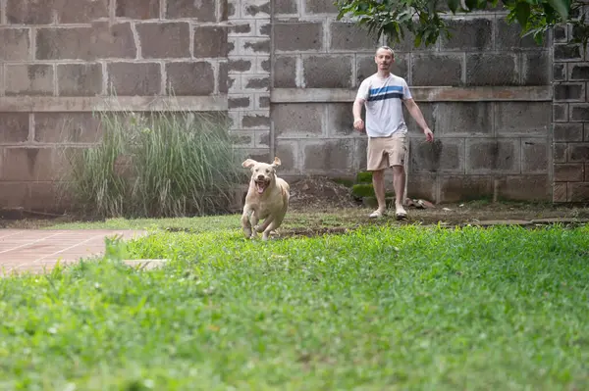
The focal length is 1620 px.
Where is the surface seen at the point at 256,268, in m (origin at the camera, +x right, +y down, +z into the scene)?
(-0.23, 0.45, 10.02)

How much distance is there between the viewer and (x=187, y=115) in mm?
21676

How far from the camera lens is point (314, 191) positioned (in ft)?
70.8

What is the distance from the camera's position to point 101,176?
20.3 m

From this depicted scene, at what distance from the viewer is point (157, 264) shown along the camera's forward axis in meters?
10.2

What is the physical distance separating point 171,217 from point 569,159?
17.7 feet

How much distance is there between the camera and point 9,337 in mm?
6511

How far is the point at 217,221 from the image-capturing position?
1792cm

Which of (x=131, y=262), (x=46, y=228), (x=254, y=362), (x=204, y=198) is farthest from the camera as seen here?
(x=204, y=198)

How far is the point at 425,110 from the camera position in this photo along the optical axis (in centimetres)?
2169

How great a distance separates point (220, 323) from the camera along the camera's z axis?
22.7 feet

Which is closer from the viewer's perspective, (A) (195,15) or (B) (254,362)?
(B) (254,362)

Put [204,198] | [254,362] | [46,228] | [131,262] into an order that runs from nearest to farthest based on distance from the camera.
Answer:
[254,362] < [131,262] < [46,228] < [204,198]

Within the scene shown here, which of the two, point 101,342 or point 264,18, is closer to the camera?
point 101,342

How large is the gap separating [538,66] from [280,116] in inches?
139

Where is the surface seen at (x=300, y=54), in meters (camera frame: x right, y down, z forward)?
(0.09, -1.91, 21.86)

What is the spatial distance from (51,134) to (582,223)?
851 centimetres

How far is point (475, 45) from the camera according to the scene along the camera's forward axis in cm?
2163

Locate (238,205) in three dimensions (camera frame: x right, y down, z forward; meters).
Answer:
(-0.75, 0.13, 21.60)

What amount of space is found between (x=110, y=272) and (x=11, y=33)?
14.7 metres

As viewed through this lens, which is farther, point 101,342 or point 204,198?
point 204,198

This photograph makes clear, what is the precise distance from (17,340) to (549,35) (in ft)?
52.7

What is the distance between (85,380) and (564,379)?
1666 mm
